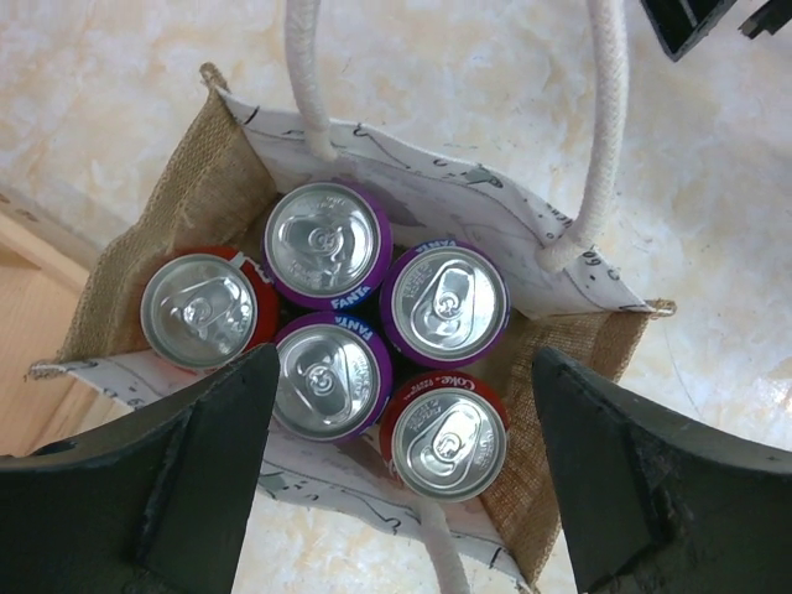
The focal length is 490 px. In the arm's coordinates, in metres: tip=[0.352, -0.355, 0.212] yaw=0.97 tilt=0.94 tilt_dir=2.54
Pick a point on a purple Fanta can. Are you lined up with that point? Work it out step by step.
Purple Fanta can: pixel (328, 240)
Where the gripper would land if it went straight down: (409, 350)
Offset right in the picture: about -0.038 m
Offset up in the picture: about 0.052 m
Picture right, in the arm's axes = (cos(yaw), sin(yaw)) = (cos(0.97), sin(0.97)) = (0.565, 0.825)
Picture up, in the arm's axes = (-sin(yaw), cos(yaw)) = (-0.825, 0.565)
Move = offset right * picture right + offset up * picture up = -0.038 * (0.565, 0.825) + 0.052 * (-0.825, 0.565) = (-0.064, -0.002) m
New position = tip + move = (0.352, -0.355) + (-0.064, -0.002) = (0.288, -0.357) m
Length of the move = sqrt((-0.064)^2 + (-0.002)^2) = 0.064 m
Lined up (within 0.02 m)? 0.064 >= 0.02, so no
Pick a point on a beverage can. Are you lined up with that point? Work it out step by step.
Beverage can: pixel (443, 300)
Where the gripper would land if it went straight down: (409, 350)
Offset right in the picture: about 0.016 m
Offset up in the picture: about 0.023 m
Picture right, in the arm's axes = (cos(yaw), sin(yaw)) = (cos(0.97), sin(0.97)) = (0.565, 0.825)
Picture up, in the arm's axes = (-sin(yaw), cos(yaw)) = (-0.825, 0.565)
Move = offset right * picture right + offset up * picture up = 0.016 * (0.565, 0.825) + 0.023 * (-0.825, 0.565) = (-0.010, 0.026) m
New position = tip + move = (0.352, -0.355) + (-0.010, 0.026) = (0.342, -0.329) m
Length of the move = sqrt((-0.010)^2 + 0.026^2) = 0.028 m
Lined up (within 0.02 m)? 0.028 >= 0.02, so no
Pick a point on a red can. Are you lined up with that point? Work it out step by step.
Red can: pixel (210, 308)
Where the gripper would land if it went straight down: (409, 350)
Offset right in the picture: about -0.091 m
Offset up in the picture: about 0.020 m
Picture right, in the arm's axes = (cos(yaw), sin(yaw)) = (cos(0.97), sin(0.97)) = (0.565, 0.825)
Picture up, in the arm's axes = (-sin(yaw), cos(yaw)) = (-0.825, 0.565)
Move = offset right * picture right + offset up * picture up = -0.091 * (0.565, 0.825) + 0.020 * (-0.825, 0.565) = (-0.068, -0.064) m
New position = tip + move = (0.352, -0.355) + (-0.068, -0.064) = (0.284, -0.419) m
Length of the move = sqrt((-0.068)^2 + (-0.064)^2) = 0.093 m
Lined up (within 0.02 m)? 0.093 >= 0.02, so no
